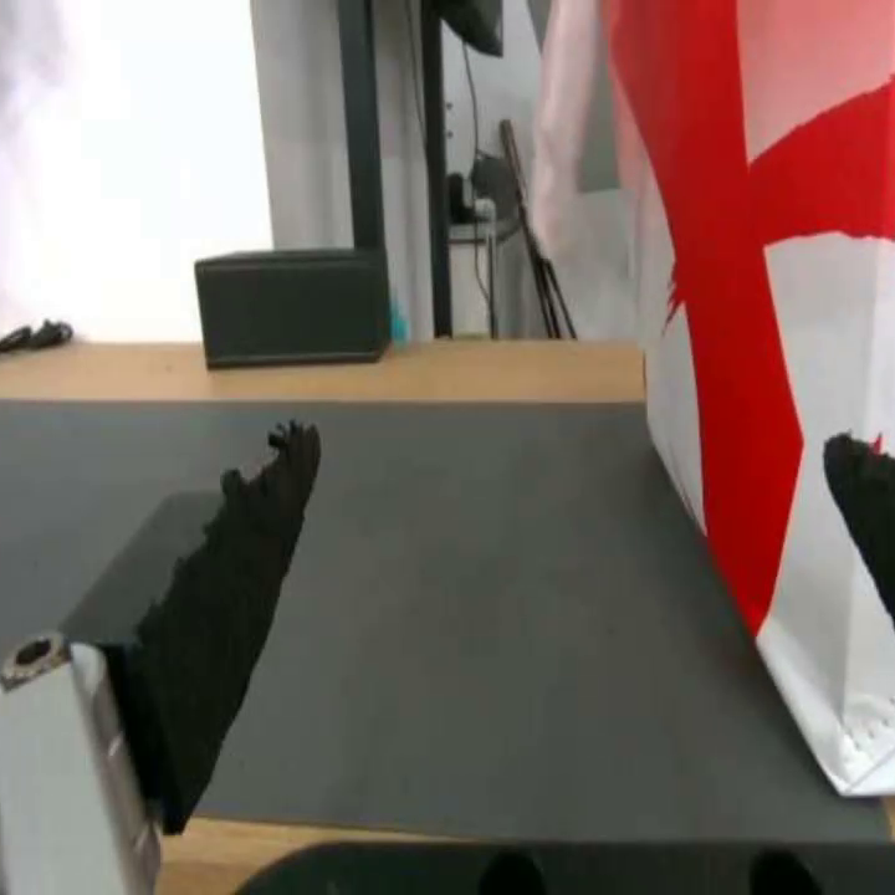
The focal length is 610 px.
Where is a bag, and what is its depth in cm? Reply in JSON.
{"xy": [873, 190], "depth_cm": 16.8}
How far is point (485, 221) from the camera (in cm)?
207.4
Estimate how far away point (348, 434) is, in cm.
50.2
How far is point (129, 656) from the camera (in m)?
0.07
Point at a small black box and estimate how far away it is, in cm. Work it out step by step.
Pixel: (313, 306)
Endpoints: (200, 311), (389, 303)
Span in the image = sqrt((389 - 200)^2 + (311 - 303)^2) = 189 px
Actual span: about 21.6 cm
Distance from the camera = focal length * actual span / span in the image = 610 * 21.6 / 189 = 69.7 cm
